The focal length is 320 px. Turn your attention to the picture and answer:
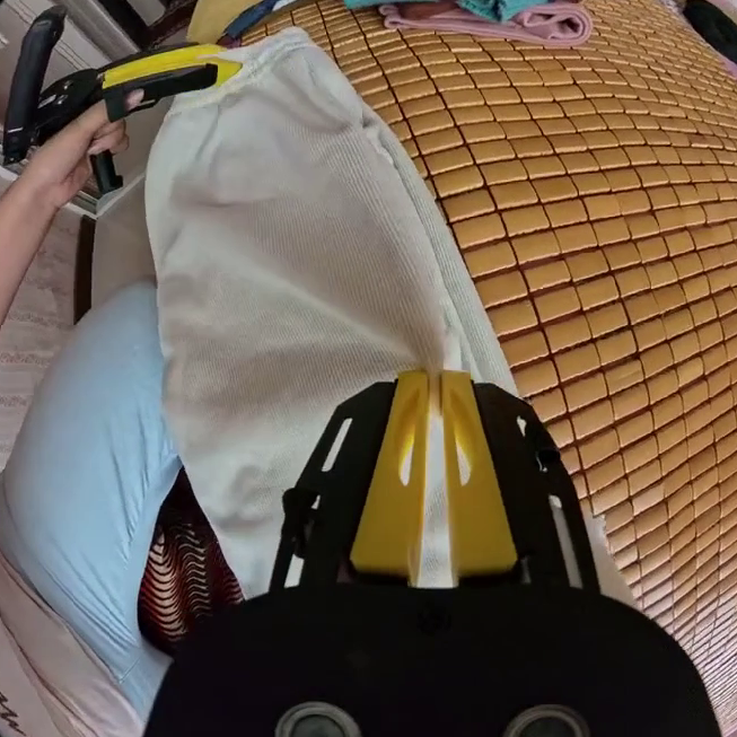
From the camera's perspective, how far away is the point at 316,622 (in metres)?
0.05

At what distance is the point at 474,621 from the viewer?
0.04 metres

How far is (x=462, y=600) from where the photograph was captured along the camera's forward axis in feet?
0.15

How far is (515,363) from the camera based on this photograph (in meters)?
0.26

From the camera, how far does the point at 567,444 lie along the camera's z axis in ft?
0.82

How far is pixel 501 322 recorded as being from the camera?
0.844 feet

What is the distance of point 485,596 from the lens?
45 mm
